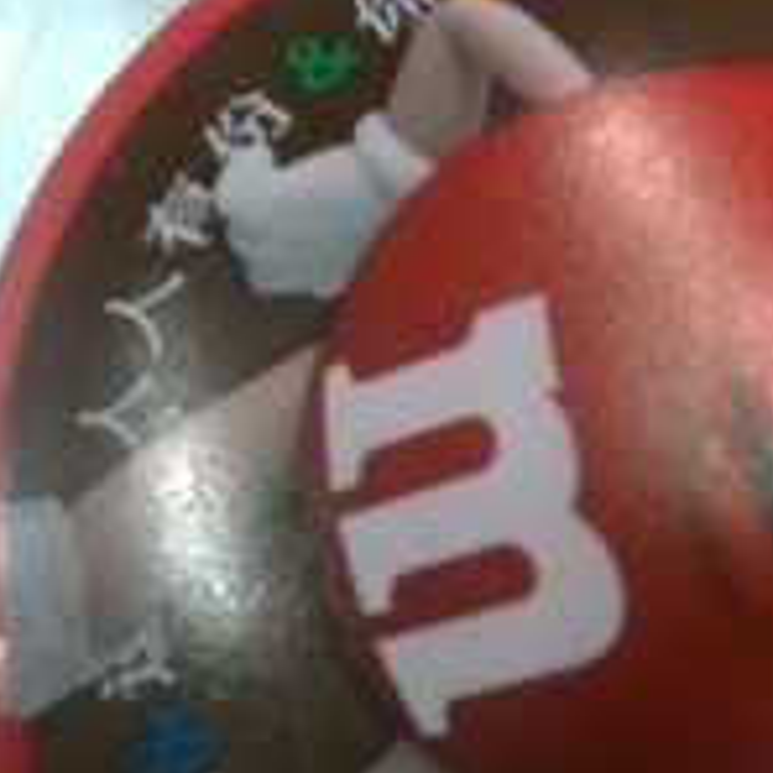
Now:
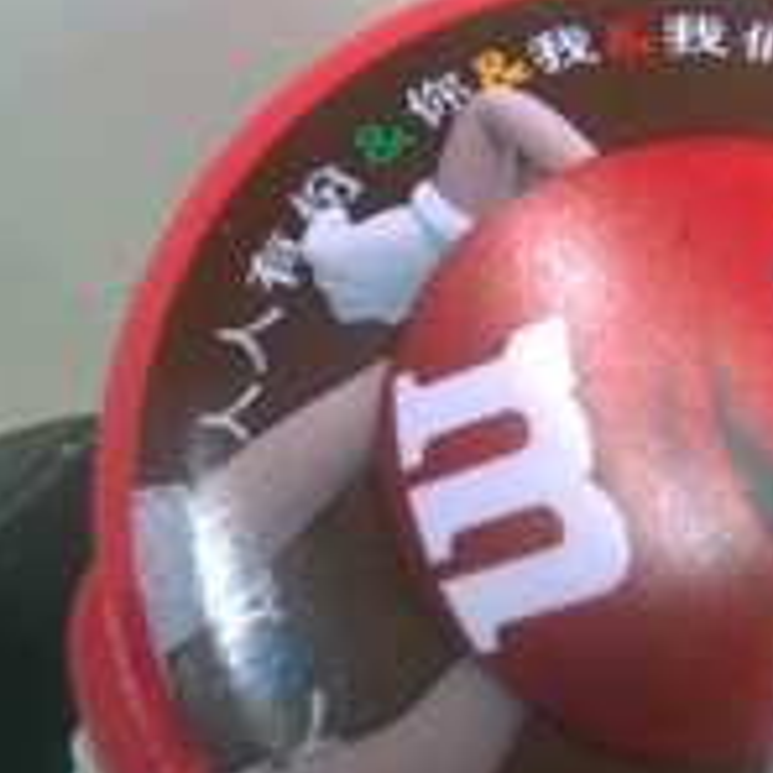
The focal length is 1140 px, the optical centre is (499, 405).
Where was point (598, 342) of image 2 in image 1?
moved
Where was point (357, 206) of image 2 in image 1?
moved
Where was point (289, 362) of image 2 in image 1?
moved
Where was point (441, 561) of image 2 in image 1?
moved
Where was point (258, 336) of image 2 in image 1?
moved
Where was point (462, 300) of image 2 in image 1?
moved
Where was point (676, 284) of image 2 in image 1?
moved
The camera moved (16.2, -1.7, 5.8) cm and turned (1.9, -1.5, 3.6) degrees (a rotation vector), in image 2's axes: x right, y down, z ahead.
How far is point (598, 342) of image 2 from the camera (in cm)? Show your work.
In image 1: it moved, so can't triangulate
Depth by eye ~ 5.9 cm
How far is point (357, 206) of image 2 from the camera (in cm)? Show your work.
In image 1: it moved, so can't triangulate
Depth by eye ~ 6.3 cm
